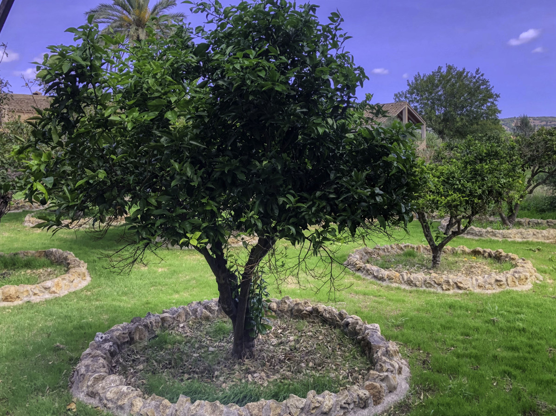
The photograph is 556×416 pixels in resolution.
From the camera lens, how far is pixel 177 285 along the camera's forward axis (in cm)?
779

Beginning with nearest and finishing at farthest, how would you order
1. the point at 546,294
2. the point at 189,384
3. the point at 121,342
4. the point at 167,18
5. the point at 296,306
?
the point at 189,384
the point at 121,342
the point at 296,306
the point at 546,294
the point at 167,18

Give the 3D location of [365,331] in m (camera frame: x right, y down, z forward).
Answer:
(1.14, 1.60, 4.96)

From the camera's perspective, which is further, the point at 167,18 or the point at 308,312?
the point at 167,18

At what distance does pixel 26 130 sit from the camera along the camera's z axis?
353 inches

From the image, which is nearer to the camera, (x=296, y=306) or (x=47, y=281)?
(x=296, y=306)

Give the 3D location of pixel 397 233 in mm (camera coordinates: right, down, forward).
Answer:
(3713, 793, 11898)

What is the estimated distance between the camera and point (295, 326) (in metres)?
5.50

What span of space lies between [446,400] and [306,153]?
9.40ft

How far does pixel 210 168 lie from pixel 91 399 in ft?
8.75

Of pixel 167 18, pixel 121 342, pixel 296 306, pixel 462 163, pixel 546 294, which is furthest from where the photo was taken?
pixel 167 18

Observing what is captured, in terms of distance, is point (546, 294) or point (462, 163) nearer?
point (546, 294)

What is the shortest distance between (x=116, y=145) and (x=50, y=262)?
7.55m

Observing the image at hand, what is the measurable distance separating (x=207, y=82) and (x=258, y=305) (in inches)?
113

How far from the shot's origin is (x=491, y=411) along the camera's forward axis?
3691 mm

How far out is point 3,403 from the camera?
3838mm

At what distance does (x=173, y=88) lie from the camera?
2604 millimetres

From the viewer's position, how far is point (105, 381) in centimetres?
380

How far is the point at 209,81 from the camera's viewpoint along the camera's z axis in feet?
9.00

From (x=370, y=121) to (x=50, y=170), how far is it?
2.60 metres

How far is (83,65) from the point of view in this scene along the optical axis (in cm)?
258

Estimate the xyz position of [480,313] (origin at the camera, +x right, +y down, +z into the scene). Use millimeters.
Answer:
(3276, 1707, 6180)

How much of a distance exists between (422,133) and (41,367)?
3199 centimetres
